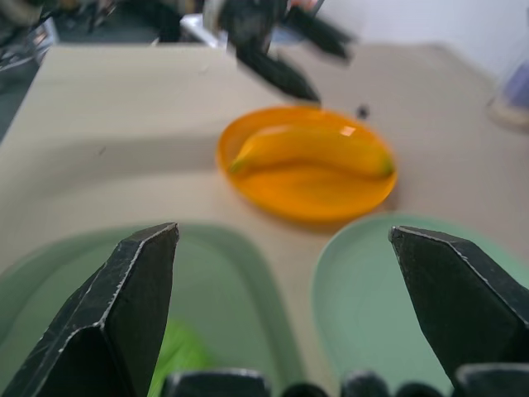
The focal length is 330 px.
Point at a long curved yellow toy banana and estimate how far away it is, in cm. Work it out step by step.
Pixel: (283, 144)
Edge pixels: (241, 148), (388, 153)
Span in the image = sqrt((388 - 241)^2 + (153 - 148)^2) = 147 px
Actual span: about 16.5 cm
Depth = focal length * actual span / span in the image = 330 * 16.5 / 147 = 37.0 cm
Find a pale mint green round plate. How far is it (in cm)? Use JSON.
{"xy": [353, 303], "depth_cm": 24.2}
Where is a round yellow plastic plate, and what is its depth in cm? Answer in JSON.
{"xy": [312, 193], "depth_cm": 33.2}
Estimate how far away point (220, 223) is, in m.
0.295
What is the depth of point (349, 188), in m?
0.343
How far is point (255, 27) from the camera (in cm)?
27.1
